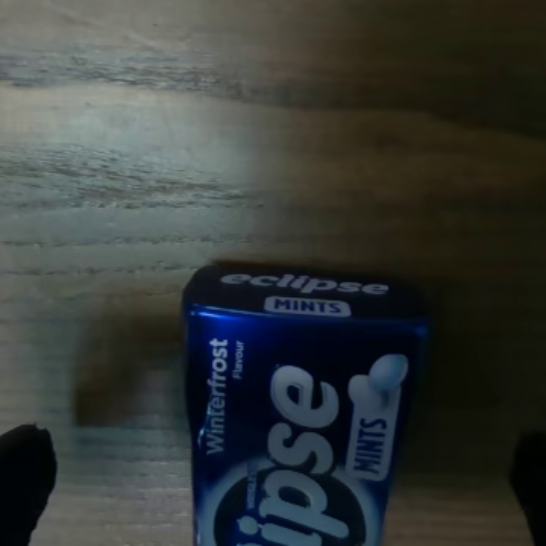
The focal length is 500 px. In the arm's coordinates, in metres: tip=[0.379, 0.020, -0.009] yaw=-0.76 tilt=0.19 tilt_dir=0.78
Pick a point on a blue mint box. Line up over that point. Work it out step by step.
Blue mint box: pixel (307, 395)
Spot straight below the gripper: (290, 430)
Error right in the picture ≈ 0.003 m
Error up in the picture ≈ 0.019 m
Picture right, in the arm's axes = (cos(yaw), sin(yaw)) = (cos(-0.76), sin(-0.76)) = (0.725, -0.689)
Picture up, in the arm's axes = (-sin(yaw), cos(yaw)) = (0.689, 0.725)
Move = error right × picture right + error up × picture up = 0.003 × (0.725, -0.689) + 0.019 × (0.689, 0.725) = (0.015, 0.012) m
New position = tip + move = (0.379, 0.020) + (0.015, 0.012) = (0.394, 0.032) m
Distance to move = √(0.015² + 0.012²) = 0.019 m
Lined up to begin with (within 0.02 m)? 0.019 < 0.02, so yes
